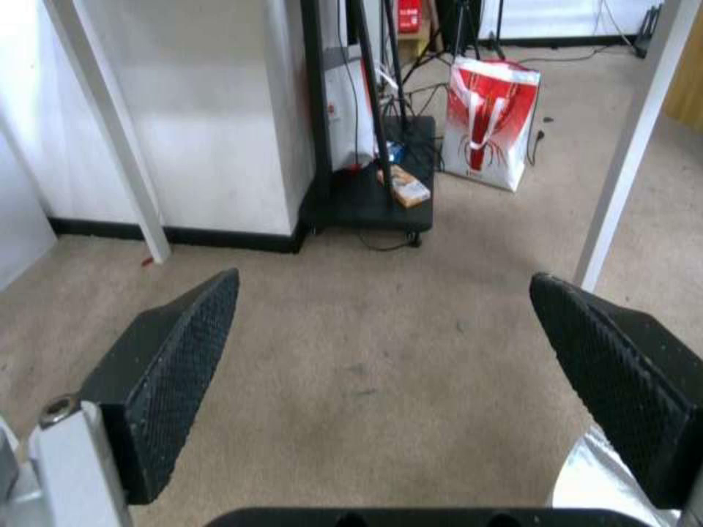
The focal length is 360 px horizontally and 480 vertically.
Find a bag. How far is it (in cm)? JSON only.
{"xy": [491, 101], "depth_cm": 115.1}
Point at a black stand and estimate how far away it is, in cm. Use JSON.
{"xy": [340, 200], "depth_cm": 112.4}
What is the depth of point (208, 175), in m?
1.02
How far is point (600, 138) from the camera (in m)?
1.49
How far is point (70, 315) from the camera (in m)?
0.98
